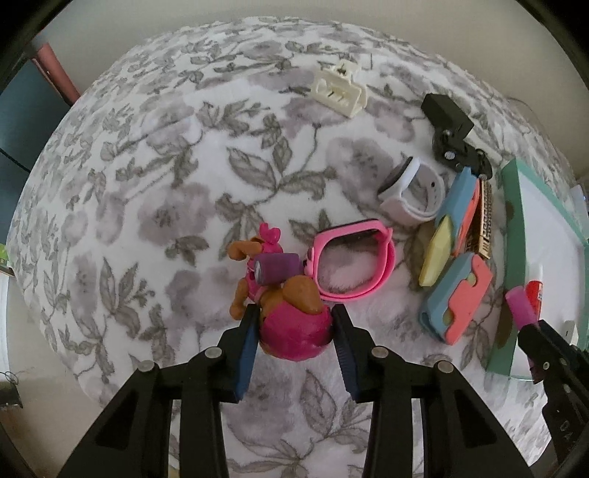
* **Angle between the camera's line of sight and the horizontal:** 73 deg
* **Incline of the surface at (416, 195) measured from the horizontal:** 1 deg
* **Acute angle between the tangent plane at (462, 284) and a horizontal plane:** 17 deg
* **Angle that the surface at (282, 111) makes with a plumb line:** 90 deg
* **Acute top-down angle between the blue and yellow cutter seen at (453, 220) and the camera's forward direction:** 42 deg
